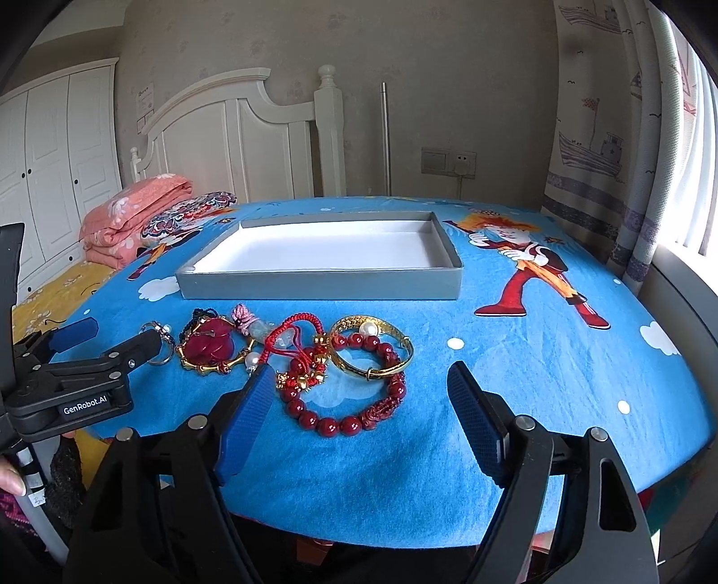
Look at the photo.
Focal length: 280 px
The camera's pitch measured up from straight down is 58°.
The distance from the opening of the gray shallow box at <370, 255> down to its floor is 2.8 centimetres.
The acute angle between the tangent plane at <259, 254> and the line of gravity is 86°.
